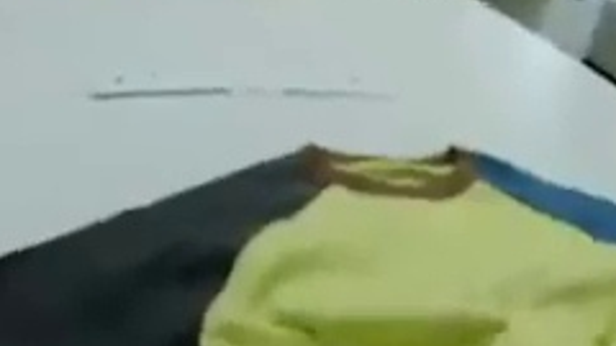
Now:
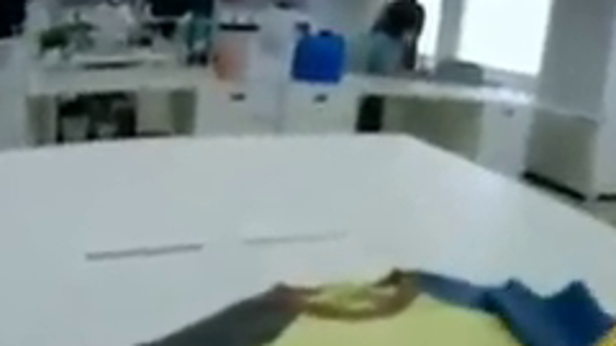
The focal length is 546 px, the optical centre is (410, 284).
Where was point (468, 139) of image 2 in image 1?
[531, 13]
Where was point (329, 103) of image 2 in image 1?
out of view
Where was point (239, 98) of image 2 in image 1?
out of view
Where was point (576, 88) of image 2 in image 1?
out of view
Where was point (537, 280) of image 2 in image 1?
[606, 185]
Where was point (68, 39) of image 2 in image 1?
out of view
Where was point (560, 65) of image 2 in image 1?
out of view
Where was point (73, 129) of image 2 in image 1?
out of view
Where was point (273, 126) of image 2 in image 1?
out of view
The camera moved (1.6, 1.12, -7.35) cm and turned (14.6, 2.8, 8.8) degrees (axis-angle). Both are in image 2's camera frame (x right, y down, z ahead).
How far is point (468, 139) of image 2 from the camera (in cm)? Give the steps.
Same point in image 1: (531, 13)
Lens distortion: too large to triangulate
Depth ~ 315.6 cm
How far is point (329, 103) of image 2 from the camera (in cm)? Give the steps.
Same point in image 1: out of view, so can't triangulate
Depth ~ 251.0 cm
